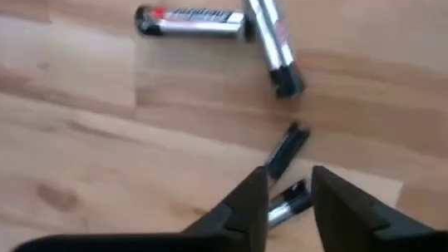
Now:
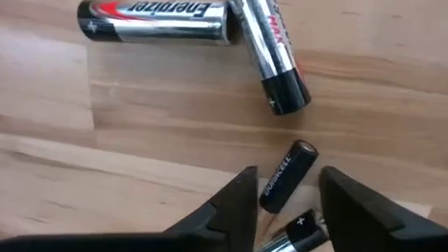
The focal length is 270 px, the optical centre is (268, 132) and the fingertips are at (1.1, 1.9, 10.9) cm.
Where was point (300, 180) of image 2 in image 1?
[295, 154]
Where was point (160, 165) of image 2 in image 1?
[186, 137]
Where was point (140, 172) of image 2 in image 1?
[170, 142]
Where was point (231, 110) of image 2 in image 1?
[242, 94]
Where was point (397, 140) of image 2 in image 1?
[376, 123]
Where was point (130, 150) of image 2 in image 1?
[163, 124]
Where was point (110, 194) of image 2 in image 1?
[146, 159]
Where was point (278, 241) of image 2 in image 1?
[276, 202]
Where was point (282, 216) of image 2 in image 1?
[281, 183]
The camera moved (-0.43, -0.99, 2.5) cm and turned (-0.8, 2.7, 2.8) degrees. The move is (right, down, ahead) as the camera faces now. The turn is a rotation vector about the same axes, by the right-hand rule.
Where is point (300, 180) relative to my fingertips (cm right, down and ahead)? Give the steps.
Match in image 1: (295, 154)
Lens distortion: small
Without the rotation = (295, 154) rotated by (0.8, -2.7, -2.8) degrees = (283, 149)
Disparity in y = 149 - 180 = -31 px
Pixels from centre = 149 - 132 = 17 px
Depth = (focal length * move down - pixels from centre * move ahead) / disparity = (270 * (-0.99) - 17 * 2.5) / (-31) = (-267.3 - 42.5) / (-31) = -309.8 / (-31) = 10.0 cm
Right of the camera = (x - centre x) * depth / focal length = (300 - 268) * 10.0 / 270 = 1.2 cm
Down from the camera = (y - centre y) * depth / focal length = (180 - 132) * 10.0 / 270 = 1.8 cm
From the fingertips = (right, down, depth) - fingertips = (1.2, 1.8, 10.0) - (1.1, 1.9, 10.9) = (0.1, -0.1, -0.9) cm
Is that point where the fingertips would close? yes
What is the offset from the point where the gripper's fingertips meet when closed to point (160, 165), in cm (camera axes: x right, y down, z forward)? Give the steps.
Match in image 1: (186, 137)
Lens distortion: small
Without the rotation = (186, 137) rotated by (0.8, -2.7, -2.8) degrees = (172, 138)
Disparity in y = 138 - 165 = -27 px
Pixels from centre = 138 - 132 = 6 px
Depth = (focal length * move down - pixels from centre * move ahead) / disparity = (270 * (-0.99) - 6 * 2.5) / (-27) = (-267.3 - 15) / (-27) = -282.3 / (-27) = 10.5 cm
Right of the camera = (x - centre x) * depth / focal length = (160 - 268) * 10.5 / 270 = -4.2 cm
Down from the camera = (y - centre y) * depth / focal length = (165 - 132) * 10.5 / 270 = 1.3 cm
From the fingertips = (right, down, depth) - fingertips = (-4.2, 1.3, 10.5) - (1.1, 1.9, 10.9) = (-5.3, -0.6, -0.4) cm
Is that point where the fingertips would close? no
